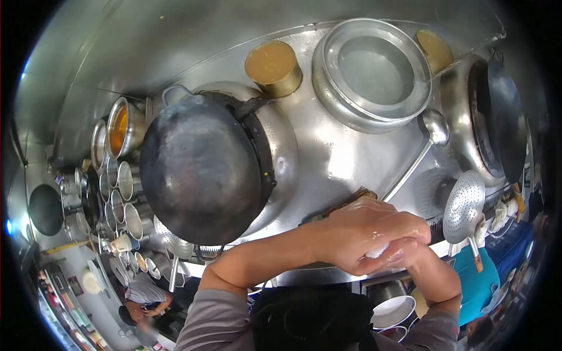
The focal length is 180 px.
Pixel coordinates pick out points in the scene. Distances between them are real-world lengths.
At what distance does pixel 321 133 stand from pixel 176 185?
37.60 inches

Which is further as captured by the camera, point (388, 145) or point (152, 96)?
point (152, 96)

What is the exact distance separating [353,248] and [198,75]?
83.1 cm

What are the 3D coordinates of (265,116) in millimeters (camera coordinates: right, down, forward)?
(-41, -161, 482)

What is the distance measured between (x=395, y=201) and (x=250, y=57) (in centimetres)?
65.0

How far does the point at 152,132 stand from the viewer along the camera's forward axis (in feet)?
1.581

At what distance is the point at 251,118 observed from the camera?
465mm

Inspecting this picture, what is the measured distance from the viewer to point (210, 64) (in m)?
0.625

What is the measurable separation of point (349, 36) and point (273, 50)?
0.767 feet

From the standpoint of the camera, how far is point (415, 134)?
48.1 centimetres

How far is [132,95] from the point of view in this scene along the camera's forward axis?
65.8cm

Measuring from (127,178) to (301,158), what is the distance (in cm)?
86.7

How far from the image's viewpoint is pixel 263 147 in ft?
1.559

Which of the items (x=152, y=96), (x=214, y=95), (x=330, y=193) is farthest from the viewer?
(x=152, y=96)

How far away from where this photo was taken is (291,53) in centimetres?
43.9

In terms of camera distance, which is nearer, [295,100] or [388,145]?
[388,145]

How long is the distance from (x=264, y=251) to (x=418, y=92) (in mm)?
532

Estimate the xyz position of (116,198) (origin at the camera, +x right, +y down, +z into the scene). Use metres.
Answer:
(-0.925, 0.136, 0.690)

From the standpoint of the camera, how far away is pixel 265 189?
0.494 m

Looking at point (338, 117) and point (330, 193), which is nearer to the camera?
point (338, 117)

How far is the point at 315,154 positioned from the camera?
0.572m

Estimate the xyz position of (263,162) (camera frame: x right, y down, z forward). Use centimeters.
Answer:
(-4.7, -3.1, 48.0)

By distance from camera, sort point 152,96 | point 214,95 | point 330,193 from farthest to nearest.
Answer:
point 152,96, point 330,193, point 214,95
